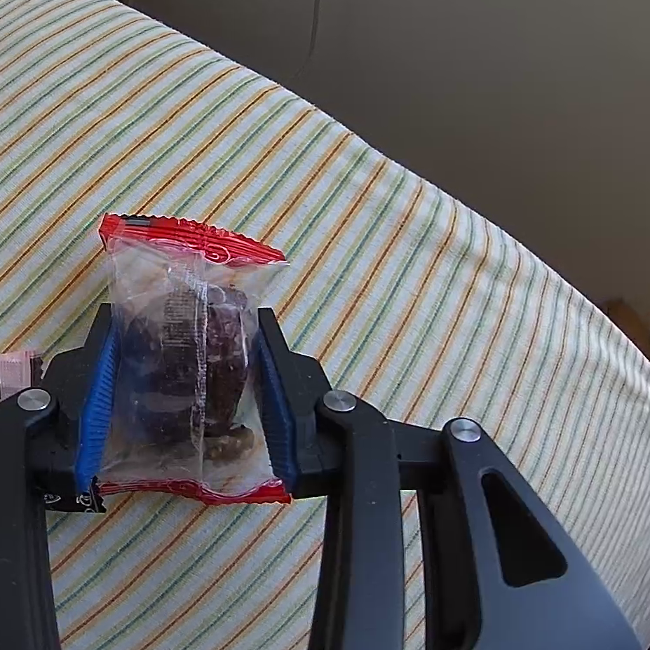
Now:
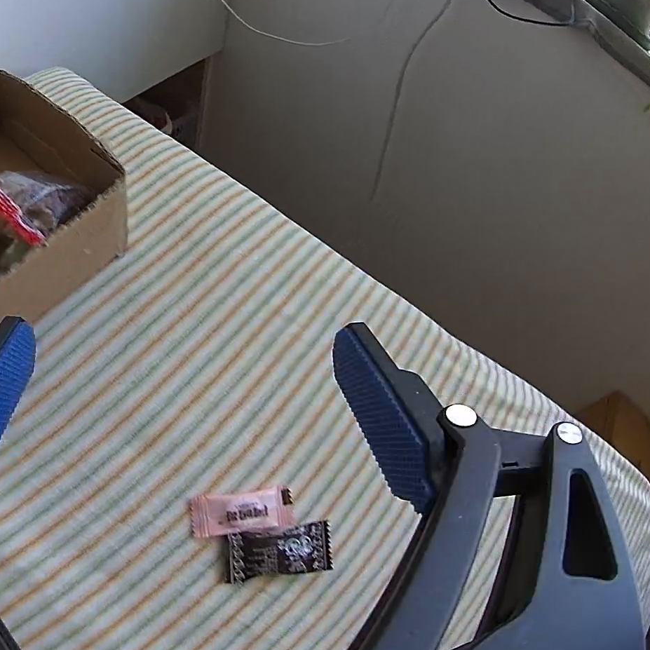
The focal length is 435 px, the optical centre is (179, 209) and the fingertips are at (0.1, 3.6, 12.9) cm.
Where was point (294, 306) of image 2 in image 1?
[99, 89]
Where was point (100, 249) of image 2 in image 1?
out of view
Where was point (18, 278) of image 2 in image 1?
out of view
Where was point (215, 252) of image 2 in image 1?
[9, 40]
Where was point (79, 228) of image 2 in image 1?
out of view
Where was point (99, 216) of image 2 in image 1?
out of view
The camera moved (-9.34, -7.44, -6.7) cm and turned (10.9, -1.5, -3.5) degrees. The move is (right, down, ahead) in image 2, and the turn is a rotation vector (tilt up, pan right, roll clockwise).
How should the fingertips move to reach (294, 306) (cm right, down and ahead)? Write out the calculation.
Same point in image 1: (99, 89)
Lens distortion: small
Corrected for the turn = (99, 89) rotated by (-10.9, 1.5, 3.5) degrees = (118, 171)
Parallax in x = 118 - 294 = -176 px
Pixels from centre = 118 - 179 = -61 px
Depth = (focal length * move right - pixels from centre * move ahead) / parallax = (435 * (-9.34) - (-61) * (-6.7)) / (-176) = (-4062.9 - 408.7) / (-176) = -4471.6 / (-176) = 25.4 cm
Right of the camera ≈ 7.0 cm
Down from the camera ≈ 5.9 cm
Offset = (right, down, depth) - fingertips = (7.0, 5.9, 25.4) - (0.1, 3.6, 12.9) = (6.9, 2.3, 12.5) cm
Would the fingertips close on that exact spot? no
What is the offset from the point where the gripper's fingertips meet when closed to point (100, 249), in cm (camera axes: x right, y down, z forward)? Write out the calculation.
Same point in image 1: out of view, so can't triangulate
Depth ≈ 23.7 cm
Right of the camera = (x - centre x) * depth / focal length = (100 - 179) * 23.7 / 435 = -4.3 cm
Down from the camera = (y - centre y) * depth / focal length = (249 - 209) * 23.7 / 435 = 2.2 cm
Offset = (right, down, depth) - fingertips = (-4.3, 2.2, 23.7) - (0.1, 3.6, 12.9) = (-4.4, -1.4, 10.8) cm
Would the fingertips close on that exact spot? no
